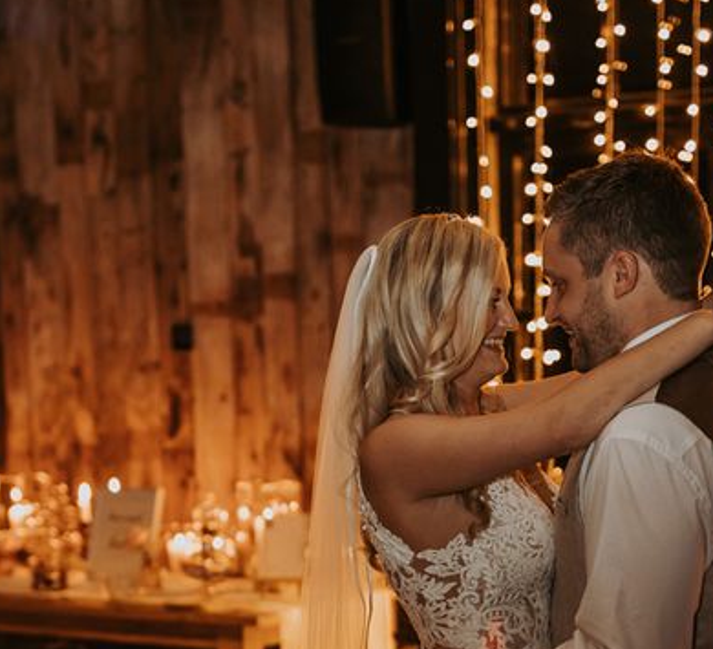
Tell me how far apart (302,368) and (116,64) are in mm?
1178

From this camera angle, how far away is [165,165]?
5.29 m

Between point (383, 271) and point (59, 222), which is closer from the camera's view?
point (383, 271)

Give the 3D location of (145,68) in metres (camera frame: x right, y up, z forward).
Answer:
(-0.67, 0.82, 5.30)

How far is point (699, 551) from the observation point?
192 cm

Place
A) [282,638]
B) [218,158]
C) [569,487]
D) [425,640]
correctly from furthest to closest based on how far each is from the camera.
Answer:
1. [218,158]
2. [282,638]
3. [425,640]
4. [569,487]

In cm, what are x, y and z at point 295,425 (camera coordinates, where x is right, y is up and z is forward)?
(-19, -31, 508)

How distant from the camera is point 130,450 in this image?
5.40m

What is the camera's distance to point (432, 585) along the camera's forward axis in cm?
244

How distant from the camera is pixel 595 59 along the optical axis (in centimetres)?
470

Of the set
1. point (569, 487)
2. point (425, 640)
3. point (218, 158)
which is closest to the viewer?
point (569, 487)

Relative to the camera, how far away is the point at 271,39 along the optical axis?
16.7 ft

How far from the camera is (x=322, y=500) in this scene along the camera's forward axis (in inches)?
108

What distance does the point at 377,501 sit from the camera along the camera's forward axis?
8.00ft

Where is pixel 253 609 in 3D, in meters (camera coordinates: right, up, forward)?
(-0.27, -0.75, 4.35)

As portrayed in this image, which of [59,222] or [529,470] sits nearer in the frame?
[529,470]

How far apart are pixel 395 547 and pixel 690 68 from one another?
245 cm

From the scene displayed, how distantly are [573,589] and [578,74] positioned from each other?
287cm

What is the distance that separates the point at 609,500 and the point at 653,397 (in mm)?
194

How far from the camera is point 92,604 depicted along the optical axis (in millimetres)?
4568

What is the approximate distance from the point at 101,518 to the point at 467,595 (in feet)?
8.45

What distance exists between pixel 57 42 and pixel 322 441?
306 centimetres

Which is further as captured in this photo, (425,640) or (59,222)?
(59,222)
